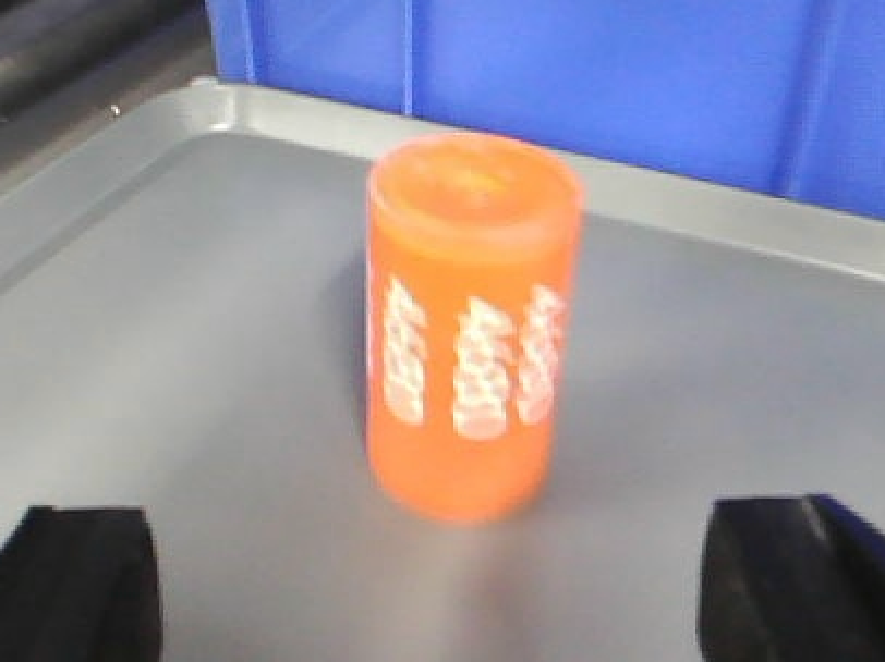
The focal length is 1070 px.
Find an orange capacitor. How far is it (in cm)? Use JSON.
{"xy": [474, 214], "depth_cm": 22.1}
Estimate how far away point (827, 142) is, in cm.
34.5
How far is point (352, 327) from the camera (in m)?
0.317
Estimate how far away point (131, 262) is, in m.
0.344
